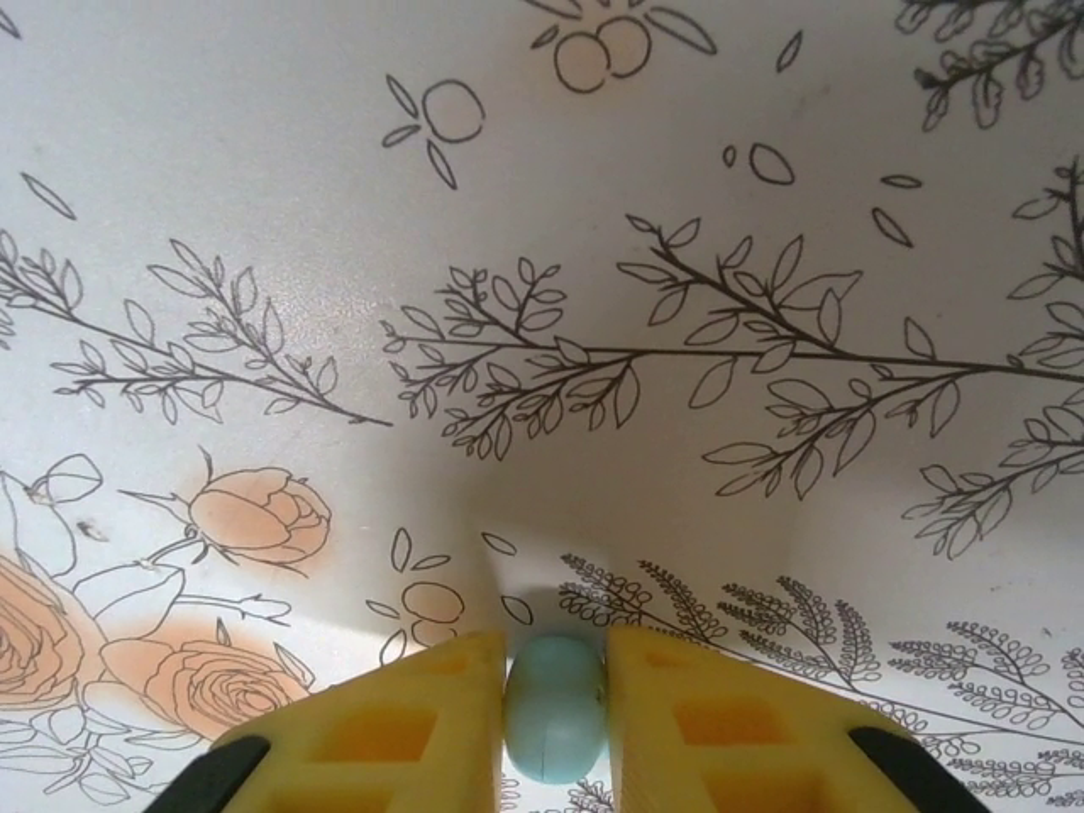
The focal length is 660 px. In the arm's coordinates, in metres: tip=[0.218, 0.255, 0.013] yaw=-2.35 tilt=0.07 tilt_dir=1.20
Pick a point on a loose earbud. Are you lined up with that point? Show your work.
Loose earbud: pixel (554, 713)
Going straight down, the gripper lands at: (555, 658)
Offset right in the image ≈ 0.001 m
Offset up in the image ≈ -0.001 m
Image right, in the arm's axes = (cos(yaw), sin(yaw)) = (cos(-2.35), sin(-2.35)) = (-0.703, -0.711)
Image up, in the arm's axes = (-sin(yaw), cos(yaw)) = (0.711, -0.703)
Move = offset right × image right + offset up × image up = 0.001 × (-0.703, -0.711) + (-0.001) × (0.711, -0.703) = (-0.001, 0.000) m
Goal = tip + move = (0.218, 0.255) + (-0.001, 0.000) = (0.217, 0.255) m
Distance to move = √((-0.001)² + 0.000²) = 0.001 m
Lined up (within 0.02 m)? 0.001 < 0.02, so yes
